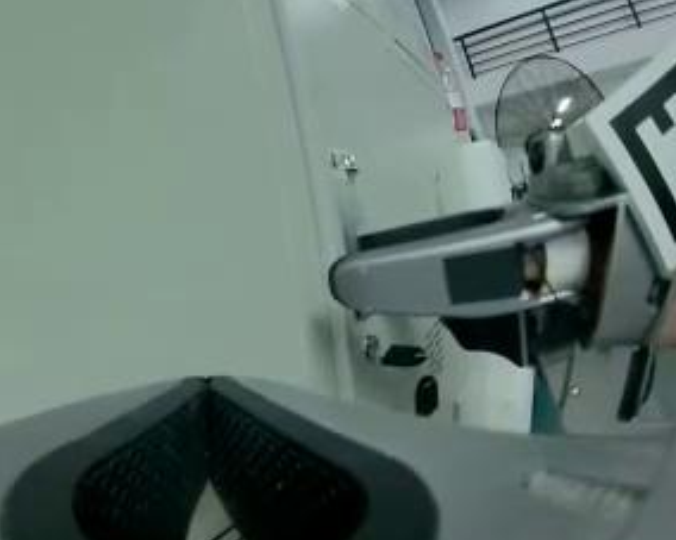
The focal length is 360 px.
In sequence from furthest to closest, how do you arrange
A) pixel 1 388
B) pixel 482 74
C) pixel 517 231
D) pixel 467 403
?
pixel 482 74
pixel 467 403
pixel 517 231
pixel 1 388

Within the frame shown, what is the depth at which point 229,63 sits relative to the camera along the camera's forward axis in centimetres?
15.0

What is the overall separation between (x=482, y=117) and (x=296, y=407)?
653.3 centimetres

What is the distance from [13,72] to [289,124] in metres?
0.146

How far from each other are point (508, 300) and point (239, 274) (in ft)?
0.368

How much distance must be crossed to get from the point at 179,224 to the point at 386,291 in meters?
0.092

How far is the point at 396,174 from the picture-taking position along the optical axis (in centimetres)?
34.0

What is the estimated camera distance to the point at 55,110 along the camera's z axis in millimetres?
77

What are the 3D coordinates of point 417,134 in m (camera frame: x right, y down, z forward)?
(0.102, -0.158, 0.434)

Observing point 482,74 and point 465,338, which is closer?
point 465,338

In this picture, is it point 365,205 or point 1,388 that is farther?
point 365,205

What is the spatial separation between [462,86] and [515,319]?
19.501ft

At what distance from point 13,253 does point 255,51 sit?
6.36 inches

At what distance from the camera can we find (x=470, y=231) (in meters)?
0.163

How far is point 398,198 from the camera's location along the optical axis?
338mm

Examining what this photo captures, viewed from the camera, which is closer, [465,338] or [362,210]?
[465,338]

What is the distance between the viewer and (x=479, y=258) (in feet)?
0.505

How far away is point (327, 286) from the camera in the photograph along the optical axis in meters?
0.211

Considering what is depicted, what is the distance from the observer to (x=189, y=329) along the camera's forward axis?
4.91 inches

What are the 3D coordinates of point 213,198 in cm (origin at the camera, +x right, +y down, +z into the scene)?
(-4.9, -2.8, 13.7)

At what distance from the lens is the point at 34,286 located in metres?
0.075

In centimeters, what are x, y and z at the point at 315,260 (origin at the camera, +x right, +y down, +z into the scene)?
(-1.2, -0.5, 20.3)

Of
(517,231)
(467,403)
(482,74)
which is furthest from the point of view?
(482,74)
